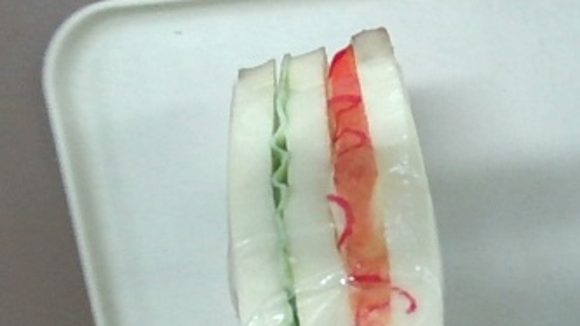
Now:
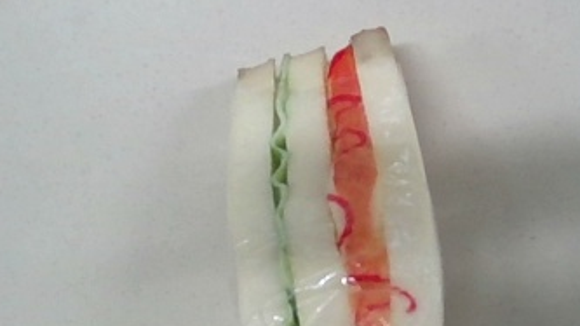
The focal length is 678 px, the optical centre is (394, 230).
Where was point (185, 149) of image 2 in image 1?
hidden
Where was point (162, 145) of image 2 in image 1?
hidden
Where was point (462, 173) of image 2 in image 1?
[549, 219]
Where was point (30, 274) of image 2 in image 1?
[217, 277]
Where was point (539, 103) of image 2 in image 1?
out of view
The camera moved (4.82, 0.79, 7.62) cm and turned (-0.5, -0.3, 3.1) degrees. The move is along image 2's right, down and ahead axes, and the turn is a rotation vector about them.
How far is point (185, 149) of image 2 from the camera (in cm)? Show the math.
Match in image 1: hidden, so can't triangulate
Depth by eye ≈ 22.4 cm
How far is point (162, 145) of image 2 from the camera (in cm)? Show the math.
Match in image 1: hidden, so can't triangulate
Depth by eye ≈ 22.4 cm
